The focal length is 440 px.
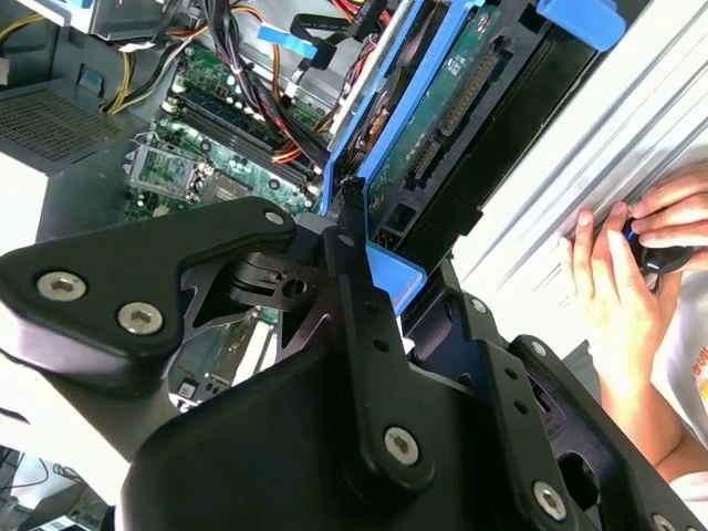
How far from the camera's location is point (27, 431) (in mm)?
68

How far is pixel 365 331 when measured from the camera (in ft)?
0.27

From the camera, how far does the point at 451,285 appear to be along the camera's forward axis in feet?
0.43

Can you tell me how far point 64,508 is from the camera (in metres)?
1.94

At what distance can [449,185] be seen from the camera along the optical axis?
0.400 feet

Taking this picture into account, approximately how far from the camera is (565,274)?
0.47 metres

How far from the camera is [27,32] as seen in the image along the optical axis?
356 millimetres

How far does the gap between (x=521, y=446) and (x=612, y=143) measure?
0.43 meters

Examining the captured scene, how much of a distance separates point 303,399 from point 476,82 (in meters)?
0.09

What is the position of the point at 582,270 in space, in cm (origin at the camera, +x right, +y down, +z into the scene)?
(23.8, 0.7, 45.0)

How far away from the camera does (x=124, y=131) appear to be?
397mm

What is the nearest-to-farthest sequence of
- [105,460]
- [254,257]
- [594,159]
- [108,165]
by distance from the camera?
1. [105,460]
2. [254,257]
3. [108,165]
4. [594,159]

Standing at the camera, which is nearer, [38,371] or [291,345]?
[38,371]

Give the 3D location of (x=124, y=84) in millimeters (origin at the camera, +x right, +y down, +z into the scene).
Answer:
(-200, -157, 381)

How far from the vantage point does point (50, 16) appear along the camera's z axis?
0.24m

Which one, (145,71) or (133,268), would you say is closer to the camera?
(133,268)

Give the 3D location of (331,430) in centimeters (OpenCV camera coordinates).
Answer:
(-0.3, 2.6, 6.8)

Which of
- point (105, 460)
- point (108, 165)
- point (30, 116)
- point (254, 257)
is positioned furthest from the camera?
point (108, 165)

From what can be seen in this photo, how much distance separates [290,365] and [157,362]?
22mm

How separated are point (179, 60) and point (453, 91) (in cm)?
35.4

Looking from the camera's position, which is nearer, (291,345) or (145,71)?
(291,345)

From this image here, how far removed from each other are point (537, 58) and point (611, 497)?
0.10 metres

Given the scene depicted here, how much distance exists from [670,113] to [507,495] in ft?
1.50
